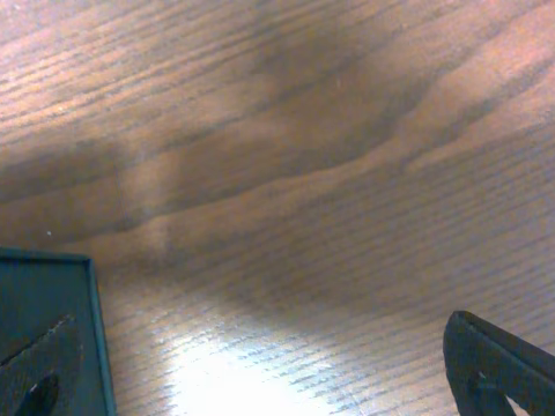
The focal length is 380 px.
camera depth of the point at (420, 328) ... 15 cm.
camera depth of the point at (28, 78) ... 17 cm.
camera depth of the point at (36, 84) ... 17 cm.
